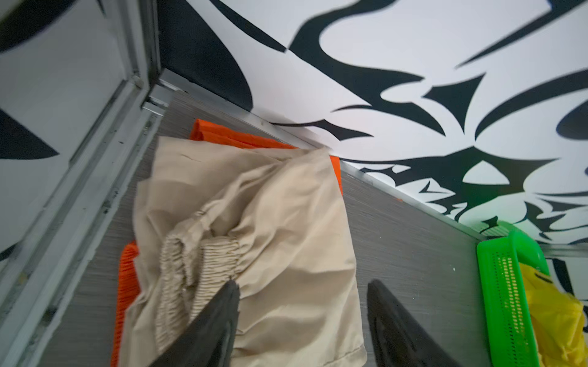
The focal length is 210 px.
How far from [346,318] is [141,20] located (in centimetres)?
41.3

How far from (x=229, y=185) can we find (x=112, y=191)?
145mm

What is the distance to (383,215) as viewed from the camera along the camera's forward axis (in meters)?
0.443

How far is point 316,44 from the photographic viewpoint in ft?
0.763

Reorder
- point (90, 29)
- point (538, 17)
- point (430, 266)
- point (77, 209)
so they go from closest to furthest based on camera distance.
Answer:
point (538, 17), point (90, 29), point (77, 209), point (430, 266)

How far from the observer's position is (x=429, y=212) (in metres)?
0.570

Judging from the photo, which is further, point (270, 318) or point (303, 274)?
point (303, 274)

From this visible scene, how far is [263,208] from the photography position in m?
0.230

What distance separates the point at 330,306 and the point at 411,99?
0.275 metres

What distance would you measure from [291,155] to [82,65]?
232mm

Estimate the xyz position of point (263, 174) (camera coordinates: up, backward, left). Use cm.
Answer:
(1.1, -23.9, 3.4)

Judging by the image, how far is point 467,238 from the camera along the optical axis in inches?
24.23

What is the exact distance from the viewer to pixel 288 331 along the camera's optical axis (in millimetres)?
215

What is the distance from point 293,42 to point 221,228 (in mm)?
209

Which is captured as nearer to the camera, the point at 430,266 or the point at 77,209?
the point at 77,209

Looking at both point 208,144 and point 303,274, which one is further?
point 303,274

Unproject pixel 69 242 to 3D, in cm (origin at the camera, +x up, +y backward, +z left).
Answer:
(-6.1, -23.9, 24.8)

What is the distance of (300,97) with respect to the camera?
1.007ft

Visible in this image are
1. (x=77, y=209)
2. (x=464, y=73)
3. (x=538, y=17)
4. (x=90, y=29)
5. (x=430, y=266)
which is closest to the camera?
(x=538, y=17)

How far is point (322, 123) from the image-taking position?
0.350 metres

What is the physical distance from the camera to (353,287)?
0.303 m

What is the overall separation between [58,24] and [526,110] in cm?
50.0

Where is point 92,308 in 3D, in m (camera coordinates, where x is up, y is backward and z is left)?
(-0.110, -0.204, 0.189)
